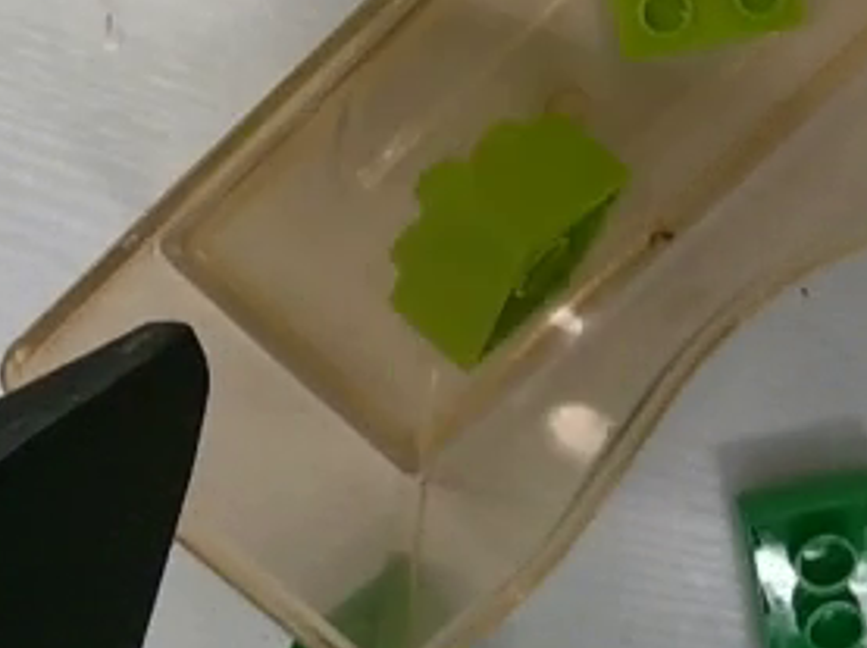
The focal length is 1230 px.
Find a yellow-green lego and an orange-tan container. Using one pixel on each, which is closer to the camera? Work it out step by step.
Yellow-green lego: pixel (511, 214), depth: about 19.8 cm
Orange-tan container: pixel (392, 493), depth: about 25.2 cm
Compare the depths: 19.8 < 25.2
Closer: yellow-green lego
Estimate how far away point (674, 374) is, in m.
0.243
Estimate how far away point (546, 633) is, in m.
0.263
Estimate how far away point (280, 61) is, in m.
0.226
